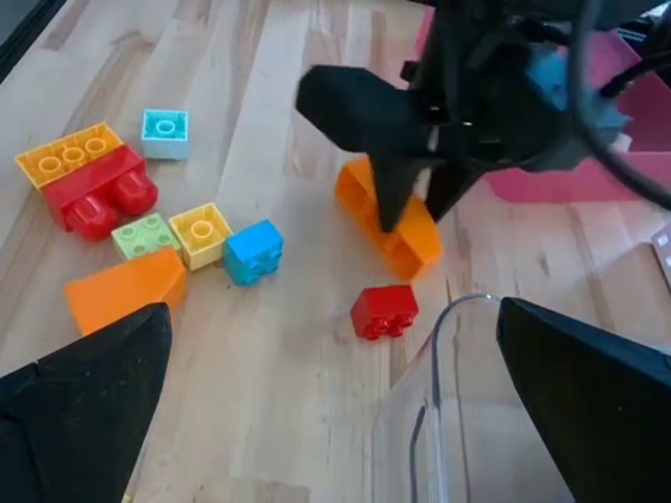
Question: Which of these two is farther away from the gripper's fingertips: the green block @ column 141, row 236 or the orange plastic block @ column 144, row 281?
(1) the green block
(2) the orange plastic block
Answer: 1

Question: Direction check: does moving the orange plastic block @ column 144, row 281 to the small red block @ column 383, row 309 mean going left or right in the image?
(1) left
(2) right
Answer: 2

